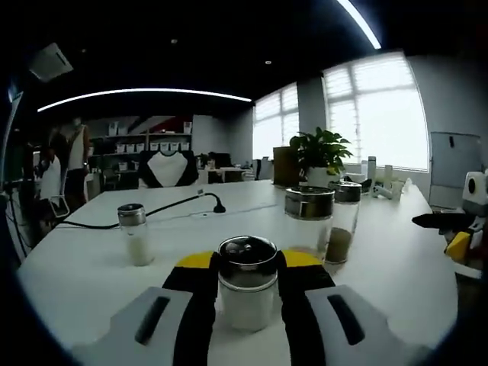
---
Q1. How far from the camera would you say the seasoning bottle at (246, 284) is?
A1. 0.10 m or so.

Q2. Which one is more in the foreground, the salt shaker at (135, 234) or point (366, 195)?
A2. the salt shaker at (135, 234)

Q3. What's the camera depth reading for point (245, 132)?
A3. Approximately 4.49 m.

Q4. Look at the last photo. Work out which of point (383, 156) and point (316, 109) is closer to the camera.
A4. Should be point (383, 156).

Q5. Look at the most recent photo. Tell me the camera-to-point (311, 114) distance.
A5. It's 2.57 m away.

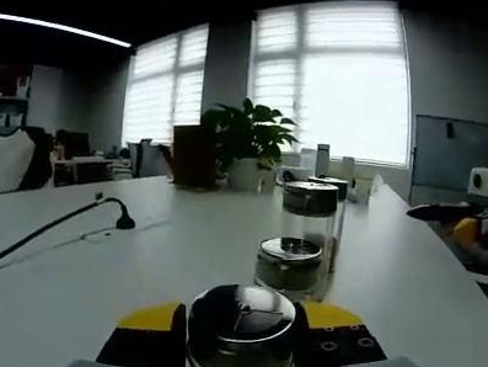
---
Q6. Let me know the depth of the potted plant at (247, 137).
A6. About 0.98 m.

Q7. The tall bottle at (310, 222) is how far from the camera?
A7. It's roughly 0.23 m from the lens.

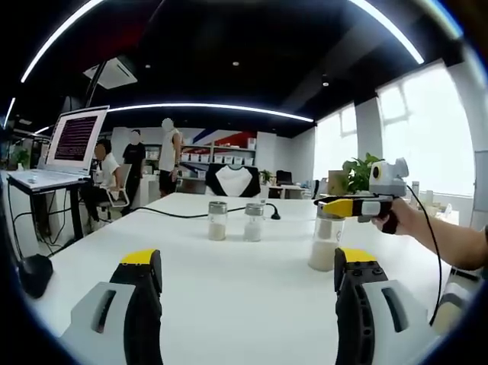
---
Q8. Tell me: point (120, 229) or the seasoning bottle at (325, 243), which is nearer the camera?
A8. The seasoning bottle at (325, 243), by the look of it.

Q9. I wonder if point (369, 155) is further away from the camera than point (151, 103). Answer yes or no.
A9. No

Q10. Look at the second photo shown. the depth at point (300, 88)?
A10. I'd say 2.43 m.

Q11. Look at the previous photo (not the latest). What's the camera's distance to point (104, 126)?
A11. Around 3.96 m.

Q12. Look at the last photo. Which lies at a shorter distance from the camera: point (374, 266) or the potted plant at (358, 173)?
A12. It's point (374, 266).

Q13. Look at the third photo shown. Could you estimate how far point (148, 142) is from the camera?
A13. Close to 4.52 m.

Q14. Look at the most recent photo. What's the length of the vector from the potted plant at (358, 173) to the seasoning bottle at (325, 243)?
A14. It's about 0.77 m.

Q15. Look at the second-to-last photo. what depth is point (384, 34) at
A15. That's 1.96 m.

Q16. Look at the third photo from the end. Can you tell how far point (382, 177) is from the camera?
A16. The depth is 0.85 m.

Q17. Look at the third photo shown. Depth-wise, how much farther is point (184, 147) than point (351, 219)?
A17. Looks like 4.29 m.

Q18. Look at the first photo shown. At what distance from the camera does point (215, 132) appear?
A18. Point (215, 132) sits about 4.92 m away.

